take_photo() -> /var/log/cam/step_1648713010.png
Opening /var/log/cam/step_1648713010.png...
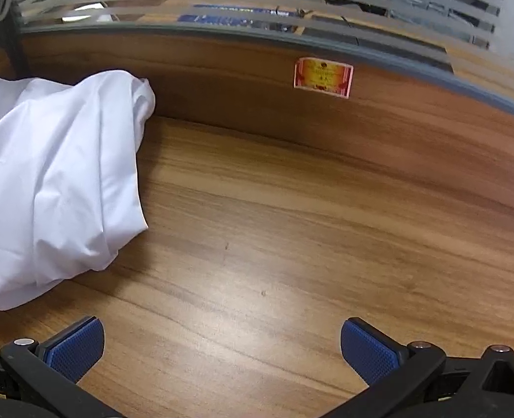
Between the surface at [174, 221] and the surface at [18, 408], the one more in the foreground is the surface at [18, 408].
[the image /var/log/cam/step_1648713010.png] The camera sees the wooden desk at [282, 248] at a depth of 0.374 m.
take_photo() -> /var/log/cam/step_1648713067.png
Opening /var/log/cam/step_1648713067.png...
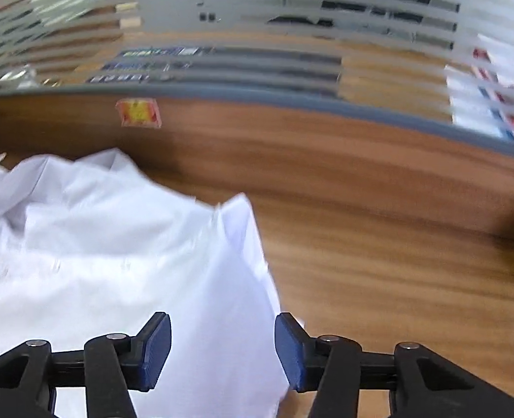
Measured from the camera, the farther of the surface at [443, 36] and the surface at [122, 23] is the surface at [122, 23].
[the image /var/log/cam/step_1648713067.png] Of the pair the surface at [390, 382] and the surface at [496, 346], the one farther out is the surface at [496, 346].
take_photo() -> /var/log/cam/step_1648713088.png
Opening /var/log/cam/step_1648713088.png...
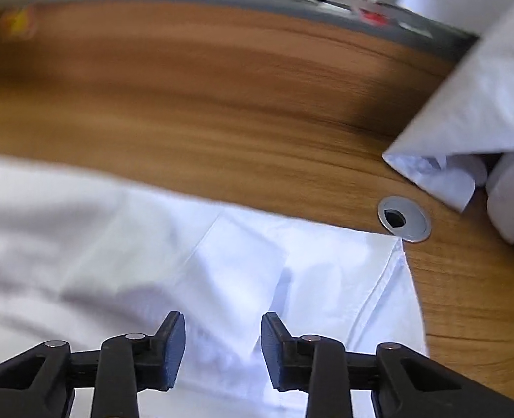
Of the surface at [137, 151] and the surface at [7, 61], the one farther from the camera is the surface at [7, 61].
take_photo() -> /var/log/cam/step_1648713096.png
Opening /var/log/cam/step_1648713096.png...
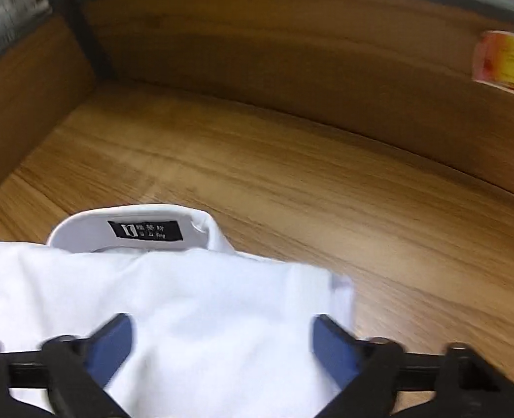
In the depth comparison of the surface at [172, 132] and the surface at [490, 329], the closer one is the surface at [490, 329].
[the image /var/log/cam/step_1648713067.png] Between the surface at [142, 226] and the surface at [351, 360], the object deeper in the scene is the surface at [142, 226].
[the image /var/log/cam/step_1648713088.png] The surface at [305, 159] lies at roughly 0.399 m from the camera.
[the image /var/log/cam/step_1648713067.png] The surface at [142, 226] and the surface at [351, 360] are 0.333 m apart.
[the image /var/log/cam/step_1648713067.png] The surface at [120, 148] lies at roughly 0.540 m from the camera.
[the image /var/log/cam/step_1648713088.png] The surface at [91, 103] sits 0.462 m from the camera.
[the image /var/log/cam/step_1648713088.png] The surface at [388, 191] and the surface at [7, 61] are 0.629 m apart.
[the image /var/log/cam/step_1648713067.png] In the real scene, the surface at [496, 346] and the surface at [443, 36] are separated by 0.322 m, point to point.
